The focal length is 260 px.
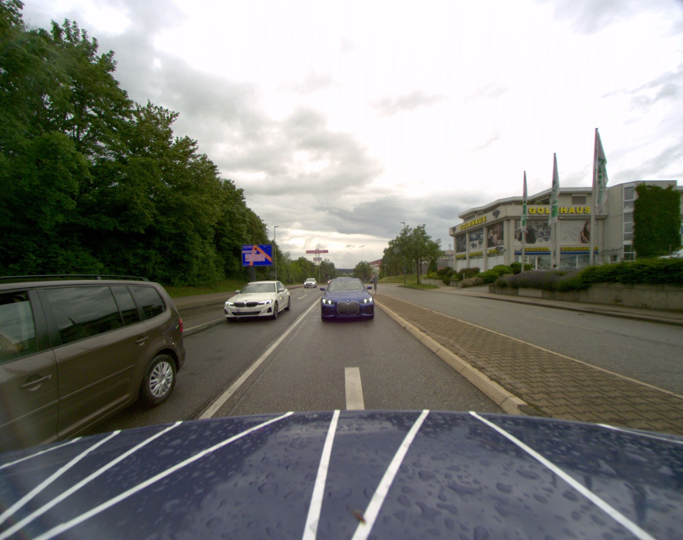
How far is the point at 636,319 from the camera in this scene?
9.15 meters

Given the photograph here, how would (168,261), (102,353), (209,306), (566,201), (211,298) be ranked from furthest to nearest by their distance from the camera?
(566,201)
(168,261)
(211,298)
(209,306)
(102,353)

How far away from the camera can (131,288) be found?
67.1 ft

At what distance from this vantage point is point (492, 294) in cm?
1990

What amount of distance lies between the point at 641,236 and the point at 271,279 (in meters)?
56.6

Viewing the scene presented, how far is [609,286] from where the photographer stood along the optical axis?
1226 centimetres

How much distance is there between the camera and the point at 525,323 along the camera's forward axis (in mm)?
8588

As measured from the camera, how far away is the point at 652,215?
32.8 metres

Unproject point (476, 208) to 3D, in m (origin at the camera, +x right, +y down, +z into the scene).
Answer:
(22.71, -10.27, 45.21)

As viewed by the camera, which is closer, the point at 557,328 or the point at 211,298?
the point at 557,328

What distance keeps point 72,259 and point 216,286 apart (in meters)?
15.9

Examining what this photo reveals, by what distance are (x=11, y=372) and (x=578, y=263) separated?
159 feet

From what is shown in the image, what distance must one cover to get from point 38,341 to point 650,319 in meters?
14.6

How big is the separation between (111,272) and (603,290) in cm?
2970

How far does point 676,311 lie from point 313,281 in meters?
38.6

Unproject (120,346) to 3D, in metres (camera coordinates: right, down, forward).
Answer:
(-2.36, 0.81, 2.75)

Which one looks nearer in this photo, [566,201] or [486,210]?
[566,201]

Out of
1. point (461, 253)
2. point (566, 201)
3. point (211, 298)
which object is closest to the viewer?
point (211, 298)

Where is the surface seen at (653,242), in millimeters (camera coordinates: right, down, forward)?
(37832, -3341, 32681)

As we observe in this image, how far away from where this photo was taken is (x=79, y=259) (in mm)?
16408

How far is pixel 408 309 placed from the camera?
11213mm

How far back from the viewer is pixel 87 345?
9.29ft

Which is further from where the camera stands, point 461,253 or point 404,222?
point 461,253
